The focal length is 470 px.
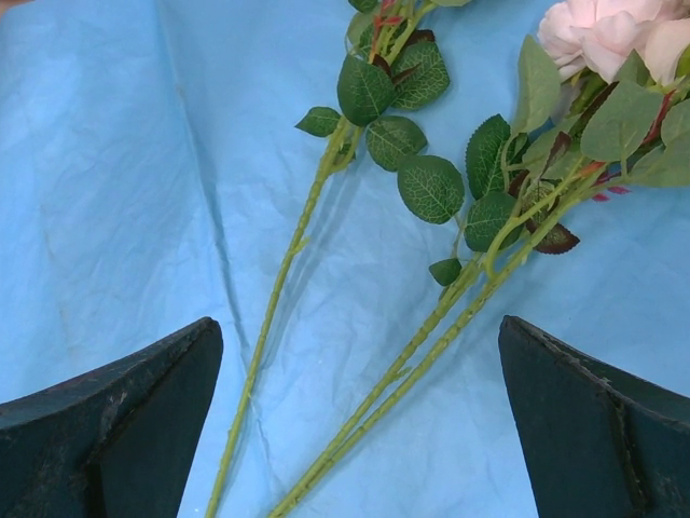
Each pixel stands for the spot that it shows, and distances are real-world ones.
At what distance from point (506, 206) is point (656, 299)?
0.092 meters

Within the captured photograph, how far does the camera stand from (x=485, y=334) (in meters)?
0.251

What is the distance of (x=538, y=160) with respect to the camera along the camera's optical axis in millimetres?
219

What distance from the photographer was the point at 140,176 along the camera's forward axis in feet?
1.094

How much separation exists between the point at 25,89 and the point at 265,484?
13.95 inches

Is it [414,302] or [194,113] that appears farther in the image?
[194,113]

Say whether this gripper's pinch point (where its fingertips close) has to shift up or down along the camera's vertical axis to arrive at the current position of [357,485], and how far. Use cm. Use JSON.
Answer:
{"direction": "down", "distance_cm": 10.6}

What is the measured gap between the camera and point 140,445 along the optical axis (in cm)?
9.7

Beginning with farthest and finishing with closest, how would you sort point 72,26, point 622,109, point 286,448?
point 72,26 → point 286,448 → point 622,109

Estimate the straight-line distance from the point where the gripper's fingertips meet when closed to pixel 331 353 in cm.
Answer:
13.1

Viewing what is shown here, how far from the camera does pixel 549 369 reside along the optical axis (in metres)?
0.106

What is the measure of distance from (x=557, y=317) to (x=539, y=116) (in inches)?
4.12

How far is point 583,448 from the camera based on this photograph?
0.088m

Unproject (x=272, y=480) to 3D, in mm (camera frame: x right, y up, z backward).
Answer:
(-42, -130, -274)

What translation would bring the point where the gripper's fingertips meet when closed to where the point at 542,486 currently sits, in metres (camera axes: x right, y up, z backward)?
(0.043, -0.034, 0.040)

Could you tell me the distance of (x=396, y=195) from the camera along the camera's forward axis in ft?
0.910

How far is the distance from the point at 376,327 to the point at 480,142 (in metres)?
0.117

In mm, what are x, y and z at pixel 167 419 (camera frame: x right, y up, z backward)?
(-41, -37, -110)

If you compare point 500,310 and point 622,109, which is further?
point 500,310

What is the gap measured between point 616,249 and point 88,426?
0.806 feet

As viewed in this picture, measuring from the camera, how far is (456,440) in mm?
248

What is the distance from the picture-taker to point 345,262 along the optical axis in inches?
11.05

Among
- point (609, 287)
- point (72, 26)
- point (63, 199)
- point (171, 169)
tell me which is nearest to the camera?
point (609, 287)

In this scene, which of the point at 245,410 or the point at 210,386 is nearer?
the point at 210,386

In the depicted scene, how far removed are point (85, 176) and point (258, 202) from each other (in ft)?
0.470

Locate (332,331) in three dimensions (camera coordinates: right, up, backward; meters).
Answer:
(-0.007, -0.043, -0.276)

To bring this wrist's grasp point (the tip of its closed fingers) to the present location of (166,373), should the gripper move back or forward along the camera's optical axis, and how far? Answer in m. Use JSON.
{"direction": "back", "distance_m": 0.040}
